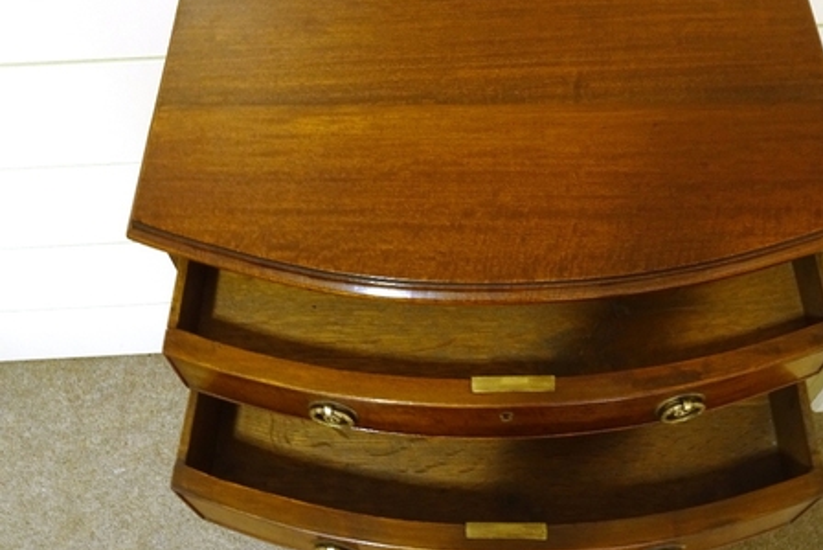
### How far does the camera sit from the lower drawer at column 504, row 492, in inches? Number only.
51.7

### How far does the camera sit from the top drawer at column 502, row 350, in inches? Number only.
48.0

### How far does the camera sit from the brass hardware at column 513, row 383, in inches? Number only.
44.7

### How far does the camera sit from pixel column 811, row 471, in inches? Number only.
49.3

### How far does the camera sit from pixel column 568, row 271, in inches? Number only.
42.8

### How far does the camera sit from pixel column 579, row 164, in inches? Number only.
44.6

